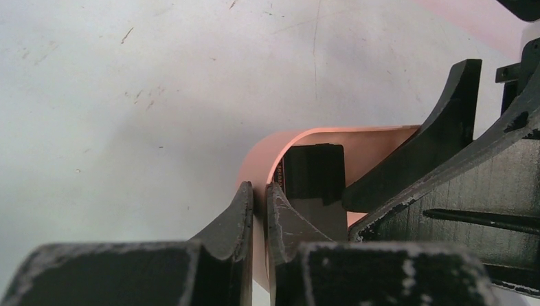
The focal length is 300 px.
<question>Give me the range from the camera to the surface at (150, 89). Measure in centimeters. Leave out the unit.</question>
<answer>26.3</answer>
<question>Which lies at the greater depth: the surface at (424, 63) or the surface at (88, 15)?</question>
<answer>surface at (424, 63)</answer>
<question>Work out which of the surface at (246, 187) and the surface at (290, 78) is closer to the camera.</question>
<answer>surface at (246, 187)</answer>
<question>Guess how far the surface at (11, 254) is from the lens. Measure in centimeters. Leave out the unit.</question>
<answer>17.5</answer>
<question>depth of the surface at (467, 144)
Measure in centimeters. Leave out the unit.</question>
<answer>18.6</answer>
